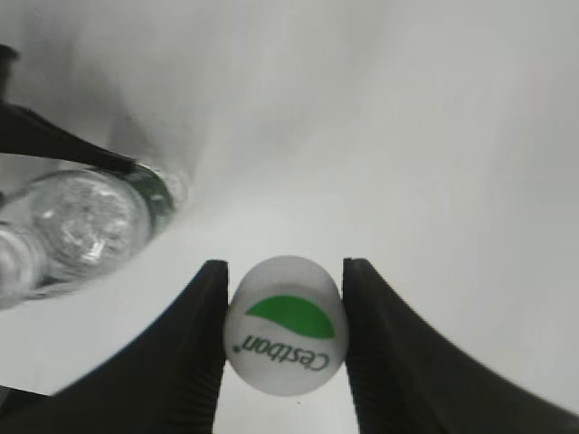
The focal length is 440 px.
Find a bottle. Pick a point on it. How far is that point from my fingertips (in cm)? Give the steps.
Where the fingertips would meet: pixel (287, 293), depth ≈ 12.1 cm
Bottle: pixel (286, 323), depth ≈ 10.0 cm
Forward = object depth - fingertip depth = 10.0 - 12.1 = -2.1 cm
Right of the fingertips ≈ 0.0 cm
Down from the fingertips ≈ 0.2 cm
Total distance = √(forward² + right² + down²) = √((-2.1)² + 0.0² + 0.2²) = 2.1 cm
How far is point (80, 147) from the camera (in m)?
0.231
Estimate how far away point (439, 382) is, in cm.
6.7
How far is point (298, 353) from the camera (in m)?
0.101
